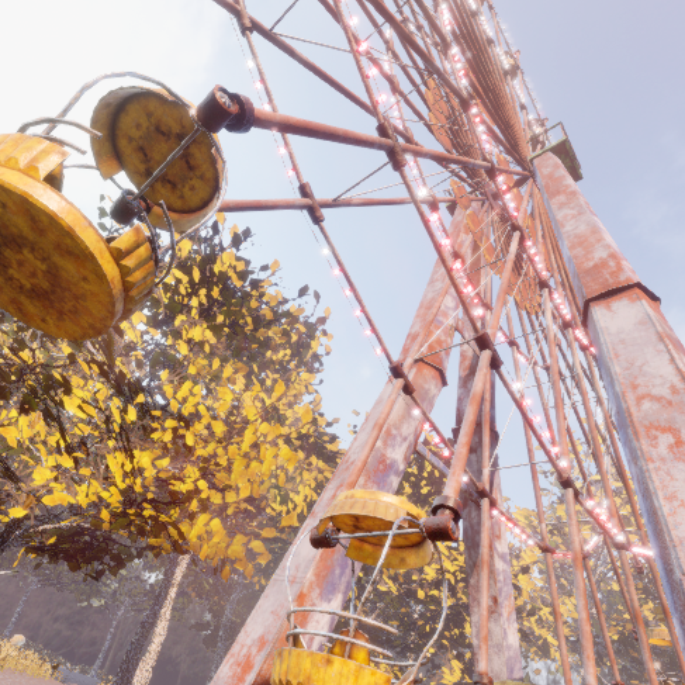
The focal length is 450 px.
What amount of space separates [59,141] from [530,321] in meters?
22.0

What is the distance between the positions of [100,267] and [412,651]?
4245cm

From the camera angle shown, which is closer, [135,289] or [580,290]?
[135,289]

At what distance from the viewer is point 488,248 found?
20102 millimetres

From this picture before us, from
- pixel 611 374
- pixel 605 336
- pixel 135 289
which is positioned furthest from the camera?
pixel 605 336

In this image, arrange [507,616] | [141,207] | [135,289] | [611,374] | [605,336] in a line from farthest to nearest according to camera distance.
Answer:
1. [507,616]
2. [605,336]
3. [611,374]
4. [141,207]
5. [135,289]

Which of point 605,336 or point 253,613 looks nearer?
point 253,613

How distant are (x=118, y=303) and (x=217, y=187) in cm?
237

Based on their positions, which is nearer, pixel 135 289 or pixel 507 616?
pixel 135 289

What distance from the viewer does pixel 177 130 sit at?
17.1 ft

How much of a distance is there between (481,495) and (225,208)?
939cm

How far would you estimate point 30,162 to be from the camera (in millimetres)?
3307

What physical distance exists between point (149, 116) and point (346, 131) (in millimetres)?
3031

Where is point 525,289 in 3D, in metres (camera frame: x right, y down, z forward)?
(8.81, -2.47, 23.25)

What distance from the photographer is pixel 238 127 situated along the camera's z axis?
5.10 metres

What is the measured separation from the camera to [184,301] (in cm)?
1774

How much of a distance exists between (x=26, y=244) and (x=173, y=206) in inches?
102

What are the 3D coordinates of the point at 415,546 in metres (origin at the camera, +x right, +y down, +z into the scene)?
(1.05, 2.99, 6.42)

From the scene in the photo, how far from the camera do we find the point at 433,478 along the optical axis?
137 ft

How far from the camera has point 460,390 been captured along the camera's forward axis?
18.7m

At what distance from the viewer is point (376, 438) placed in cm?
866

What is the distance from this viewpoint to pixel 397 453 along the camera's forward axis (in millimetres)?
12198

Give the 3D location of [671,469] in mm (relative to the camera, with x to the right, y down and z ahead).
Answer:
(4807, 1903, 6941)
